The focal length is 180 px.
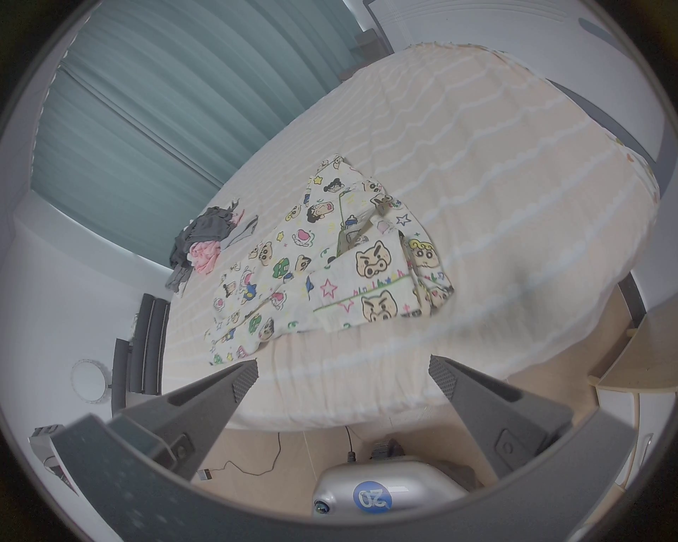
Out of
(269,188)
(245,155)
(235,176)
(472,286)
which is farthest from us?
(245,155)

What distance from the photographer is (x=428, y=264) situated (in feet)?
0.72

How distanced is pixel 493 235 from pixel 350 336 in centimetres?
24.2

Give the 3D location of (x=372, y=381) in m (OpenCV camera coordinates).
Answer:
(0.045, 0.147, 0.217)

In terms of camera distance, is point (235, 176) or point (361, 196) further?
point (235, 176)

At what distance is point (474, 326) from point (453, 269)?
0.08 metres

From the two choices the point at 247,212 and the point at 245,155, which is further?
the point at 245,155

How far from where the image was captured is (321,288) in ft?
0.86

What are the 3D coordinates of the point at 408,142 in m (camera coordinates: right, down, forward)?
(0.148, -0.275, 0.326)

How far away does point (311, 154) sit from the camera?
0.55 metres

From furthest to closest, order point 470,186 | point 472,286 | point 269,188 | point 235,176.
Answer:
point 235,176, point 269,188, point 470,186, point 472,286

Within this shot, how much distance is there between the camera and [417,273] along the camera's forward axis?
22.0 centimetres

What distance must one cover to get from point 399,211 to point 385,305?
0.17 metres

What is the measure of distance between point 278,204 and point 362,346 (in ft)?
1.54

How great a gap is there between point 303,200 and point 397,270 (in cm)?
32.4

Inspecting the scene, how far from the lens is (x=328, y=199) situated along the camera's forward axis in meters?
0.37

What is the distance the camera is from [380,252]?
0.728ft

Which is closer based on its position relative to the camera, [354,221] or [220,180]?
[354,221]

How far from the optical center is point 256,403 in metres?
0.30

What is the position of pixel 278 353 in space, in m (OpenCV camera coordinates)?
(-0.111, 0.152, 0.309)

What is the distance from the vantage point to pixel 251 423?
11.65 inches

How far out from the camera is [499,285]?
0.569ft

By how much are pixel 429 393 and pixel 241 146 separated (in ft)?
6.03
